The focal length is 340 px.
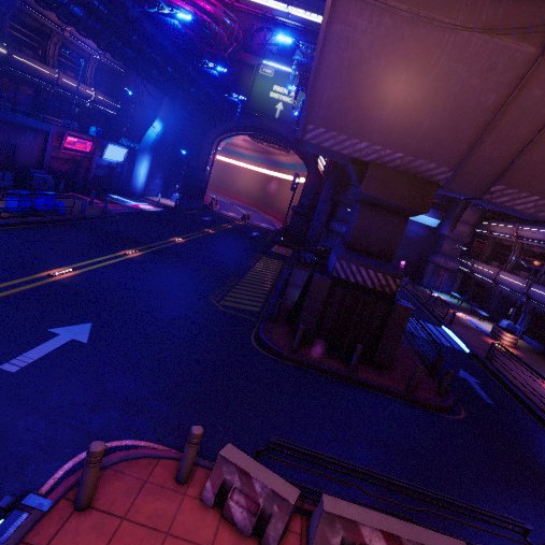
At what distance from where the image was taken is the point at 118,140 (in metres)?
33.4

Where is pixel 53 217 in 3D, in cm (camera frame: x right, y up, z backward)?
(-1212, 311, -1974)

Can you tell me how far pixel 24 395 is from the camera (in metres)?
7.52

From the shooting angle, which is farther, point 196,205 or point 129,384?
point 196,205

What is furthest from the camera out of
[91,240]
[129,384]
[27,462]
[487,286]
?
[487,286]

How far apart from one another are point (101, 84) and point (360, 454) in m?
43.4

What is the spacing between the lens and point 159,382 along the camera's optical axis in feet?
30.1

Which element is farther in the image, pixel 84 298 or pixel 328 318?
pixel 328 318

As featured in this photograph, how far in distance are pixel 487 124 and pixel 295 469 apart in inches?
438

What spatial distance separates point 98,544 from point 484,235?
43.2 metres

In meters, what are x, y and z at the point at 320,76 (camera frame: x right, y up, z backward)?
(1.56, 6.27, -10.61)

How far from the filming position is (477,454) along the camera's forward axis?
10.2 metres

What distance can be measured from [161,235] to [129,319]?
13.5 m

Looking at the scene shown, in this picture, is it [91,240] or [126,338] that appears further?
[91,240]

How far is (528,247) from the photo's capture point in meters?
29.7

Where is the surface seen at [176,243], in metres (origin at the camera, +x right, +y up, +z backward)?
(-6.39, 2.02, -23.56)

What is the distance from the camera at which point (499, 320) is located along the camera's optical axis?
30.6 m

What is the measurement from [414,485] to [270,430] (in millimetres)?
3589

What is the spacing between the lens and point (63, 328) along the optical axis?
10.2m

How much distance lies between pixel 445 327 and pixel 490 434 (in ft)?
42.3

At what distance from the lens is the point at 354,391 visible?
38.1 feet

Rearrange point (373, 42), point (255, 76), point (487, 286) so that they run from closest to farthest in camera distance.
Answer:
point (373, 42) → point (487, 286) → point (255, 76)

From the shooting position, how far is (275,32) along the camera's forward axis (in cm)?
3976
